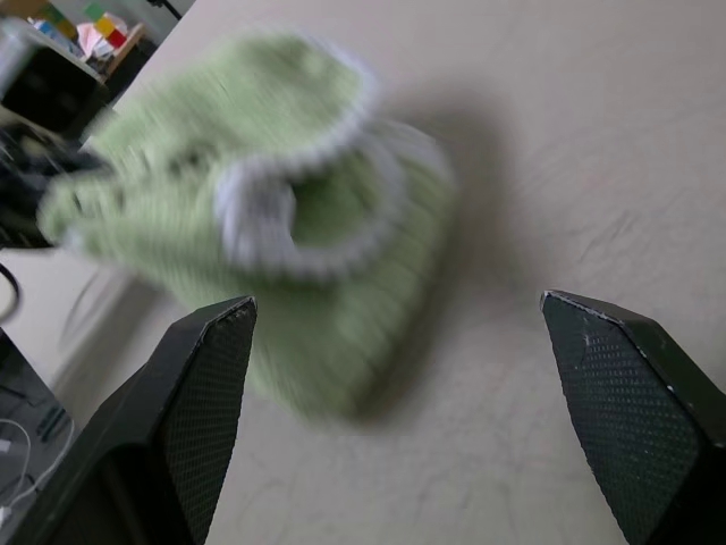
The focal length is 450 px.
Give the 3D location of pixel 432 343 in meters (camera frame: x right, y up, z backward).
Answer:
(0.027, -0.027, -0.163)

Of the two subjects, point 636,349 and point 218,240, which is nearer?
point 636,349

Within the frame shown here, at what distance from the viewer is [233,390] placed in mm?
86

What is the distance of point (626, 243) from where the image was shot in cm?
14.5

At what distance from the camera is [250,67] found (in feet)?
0.639

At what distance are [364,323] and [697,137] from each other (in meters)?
0.130

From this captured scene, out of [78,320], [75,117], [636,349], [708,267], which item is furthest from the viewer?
[78,320]

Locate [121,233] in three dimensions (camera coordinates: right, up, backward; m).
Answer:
(-0.084, 0.013, -0.160)

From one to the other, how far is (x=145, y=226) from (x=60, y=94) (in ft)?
0.463

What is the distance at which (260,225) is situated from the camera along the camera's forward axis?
0.498ft

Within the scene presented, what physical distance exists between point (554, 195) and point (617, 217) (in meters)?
0.024

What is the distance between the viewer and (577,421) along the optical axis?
0.286ft

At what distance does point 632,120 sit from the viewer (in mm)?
166

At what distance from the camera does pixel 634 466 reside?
0.227ft

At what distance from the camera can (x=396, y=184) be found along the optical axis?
0.181 m

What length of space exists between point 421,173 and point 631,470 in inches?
5.49

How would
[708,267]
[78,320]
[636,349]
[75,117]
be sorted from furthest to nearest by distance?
[78,320] → [75,117] → [708,267] → [636,349]

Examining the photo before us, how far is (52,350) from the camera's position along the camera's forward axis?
345mm

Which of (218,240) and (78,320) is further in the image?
(78,320)

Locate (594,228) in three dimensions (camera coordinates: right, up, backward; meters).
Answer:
(0.081, 0.014, -0.153)

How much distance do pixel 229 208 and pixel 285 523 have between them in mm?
115

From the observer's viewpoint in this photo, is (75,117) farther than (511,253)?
Yes

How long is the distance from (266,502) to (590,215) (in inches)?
6.28
